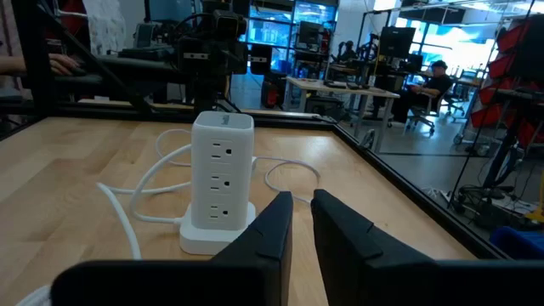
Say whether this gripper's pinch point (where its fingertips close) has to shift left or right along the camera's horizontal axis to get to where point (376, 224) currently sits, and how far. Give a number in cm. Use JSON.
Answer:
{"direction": "right", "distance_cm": 13.7}

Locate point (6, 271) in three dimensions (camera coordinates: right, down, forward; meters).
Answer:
(-0.250, 0.109, 0.253)

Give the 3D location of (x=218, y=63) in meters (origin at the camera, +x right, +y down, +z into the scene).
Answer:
(-0.108, -0.175, 0.530)

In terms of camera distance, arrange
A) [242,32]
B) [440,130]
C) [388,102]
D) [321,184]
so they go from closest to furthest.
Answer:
[321,184] → [242,32] → [388,102] → [440,130]

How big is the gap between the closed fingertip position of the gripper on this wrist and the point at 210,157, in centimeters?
18.3

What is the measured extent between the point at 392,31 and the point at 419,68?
3.821 ft

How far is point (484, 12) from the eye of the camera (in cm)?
432.2

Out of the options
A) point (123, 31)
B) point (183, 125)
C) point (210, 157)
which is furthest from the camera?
point (123, 31)

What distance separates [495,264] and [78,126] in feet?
2.411

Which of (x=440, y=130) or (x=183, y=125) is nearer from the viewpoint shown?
(x=183, y=125)

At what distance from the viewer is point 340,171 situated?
1.817 ft

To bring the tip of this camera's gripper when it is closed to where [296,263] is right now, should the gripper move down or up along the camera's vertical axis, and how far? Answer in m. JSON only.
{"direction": "down", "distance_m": 0.105}

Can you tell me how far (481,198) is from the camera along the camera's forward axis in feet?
7.252

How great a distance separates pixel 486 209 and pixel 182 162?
2411mm

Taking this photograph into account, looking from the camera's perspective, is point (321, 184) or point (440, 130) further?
point (440, 130)

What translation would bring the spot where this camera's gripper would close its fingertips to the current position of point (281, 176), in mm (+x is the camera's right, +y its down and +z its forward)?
(3, 22, 394)

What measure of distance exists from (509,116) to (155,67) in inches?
141.12

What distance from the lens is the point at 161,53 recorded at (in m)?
1.082

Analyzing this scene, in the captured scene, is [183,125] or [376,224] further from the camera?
[183,125]

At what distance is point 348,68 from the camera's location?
152.49 inches

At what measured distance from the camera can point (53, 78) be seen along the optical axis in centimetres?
62.7

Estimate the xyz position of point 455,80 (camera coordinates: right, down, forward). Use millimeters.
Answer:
(2686, -1096, 4045)

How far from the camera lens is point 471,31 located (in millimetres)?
4358

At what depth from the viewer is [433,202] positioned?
0.451 metres

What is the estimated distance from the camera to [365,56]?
387.6 cm

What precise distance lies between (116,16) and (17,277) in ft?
8.906

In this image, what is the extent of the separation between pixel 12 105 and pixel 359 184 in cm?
77.9
